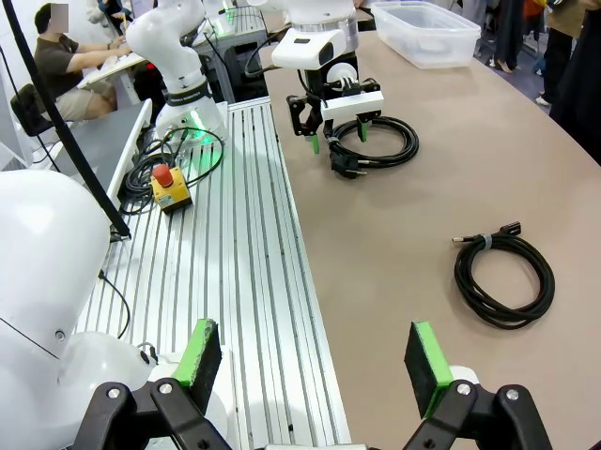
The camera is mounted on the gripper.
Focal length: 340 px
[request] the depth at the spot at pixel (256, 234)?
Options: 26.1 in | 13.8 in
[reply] 26.1 in
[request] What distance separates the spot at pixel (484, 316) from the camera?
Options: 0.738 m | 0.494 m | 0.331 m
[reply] 0.331 m
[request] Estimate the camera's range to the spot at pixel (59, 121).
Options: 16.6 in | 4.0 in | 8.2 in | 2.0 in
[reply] 16.6 in
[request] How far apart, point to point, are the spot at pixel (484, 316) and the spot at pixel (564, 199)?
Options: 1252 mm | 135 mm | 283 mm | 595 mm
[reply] 283 mm
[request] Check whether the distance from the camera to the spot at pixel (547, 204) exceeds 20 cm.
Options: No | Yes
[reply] Yes
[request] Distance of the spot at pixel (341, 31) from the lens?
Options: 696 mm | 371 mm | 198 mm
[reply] 371 mm
